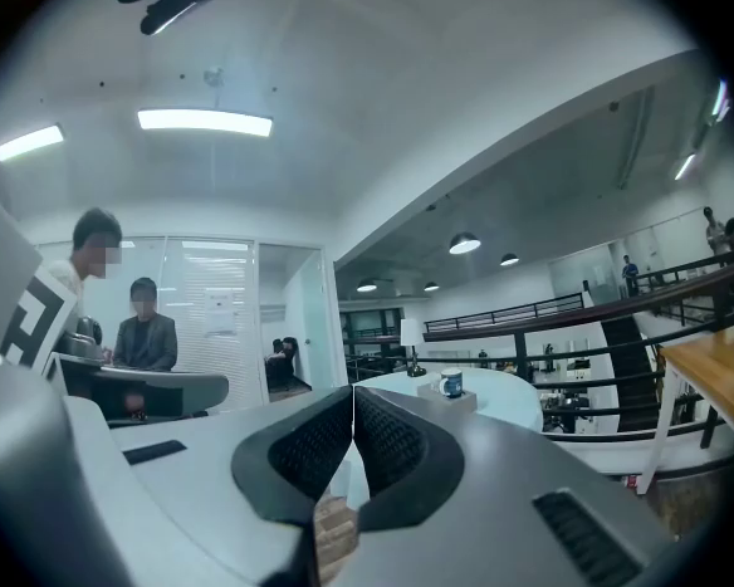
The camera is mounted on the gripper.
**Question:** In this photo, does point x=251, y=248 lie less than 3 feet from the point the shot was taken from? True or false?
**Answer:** false

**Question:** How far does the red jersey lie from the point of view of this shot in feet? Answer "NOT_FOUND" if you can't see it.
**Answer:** NOT_FOUND

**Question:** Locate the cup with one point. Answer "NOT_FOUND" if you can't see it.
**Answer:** x=453, y=384

